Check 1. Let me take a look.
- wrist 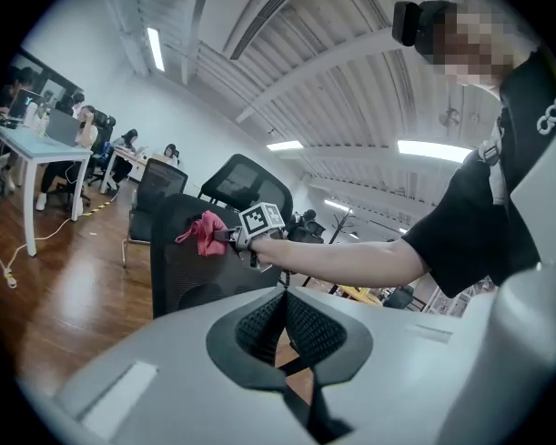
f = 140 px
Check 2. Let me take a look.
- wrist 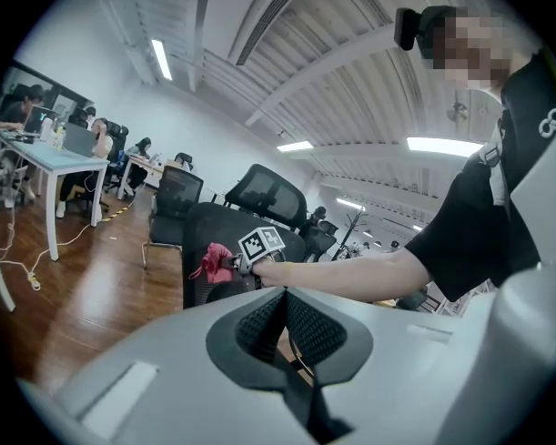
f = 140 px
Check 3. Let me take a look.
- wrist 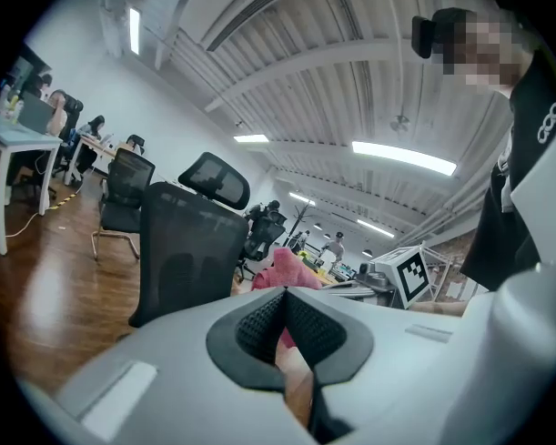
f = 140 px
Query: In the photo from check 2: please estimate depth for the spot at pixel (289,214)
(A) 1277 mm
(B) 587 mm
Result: B
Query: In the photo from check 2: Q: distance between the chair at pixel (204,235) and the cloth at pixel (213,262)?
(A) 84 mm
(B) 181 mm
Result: A
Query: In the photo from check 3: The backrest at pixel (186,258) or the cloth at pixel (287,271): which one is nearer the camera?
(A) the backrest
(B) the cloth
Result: B
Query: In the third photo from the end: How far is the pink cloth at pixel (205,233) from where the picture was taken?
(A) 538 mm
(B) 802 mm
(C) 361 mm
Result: C
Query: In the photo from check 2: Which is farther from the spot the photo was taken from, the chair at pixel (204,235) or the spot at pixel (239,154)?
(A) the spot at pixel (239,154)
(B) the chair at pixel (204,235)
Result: A
